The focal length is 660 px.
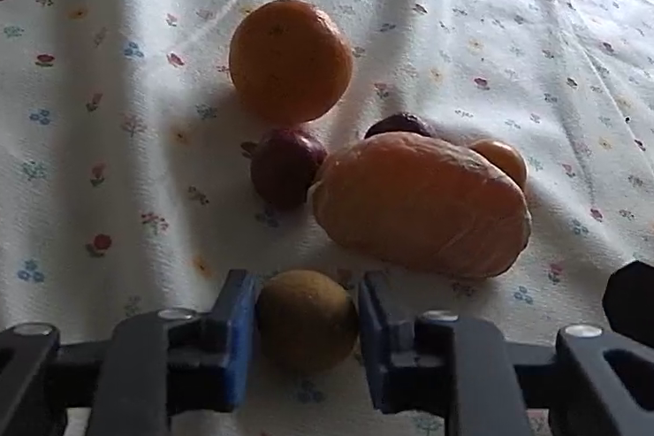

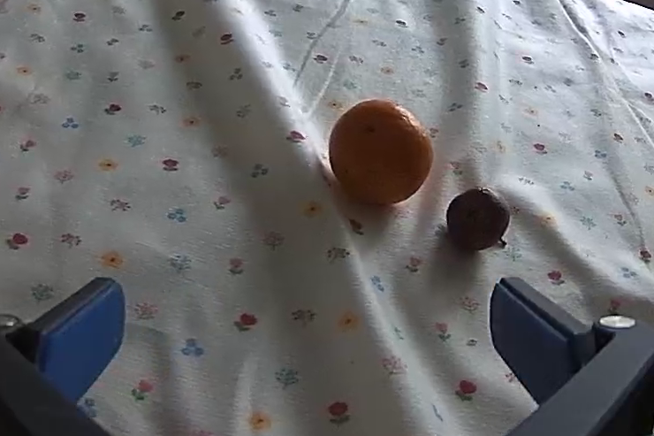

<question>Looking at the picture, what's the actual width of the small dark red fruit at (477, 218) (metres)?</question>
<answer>0.026 m</answer>
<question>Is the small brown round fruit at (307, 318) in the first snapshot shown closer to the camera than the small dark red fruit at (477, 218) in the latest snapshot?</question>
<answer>yes</answer>
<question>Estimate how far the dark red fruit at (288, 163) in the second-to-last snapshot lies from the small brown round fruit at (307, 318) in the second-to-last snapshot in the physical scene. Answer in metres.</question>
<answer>0.070 m</answer>
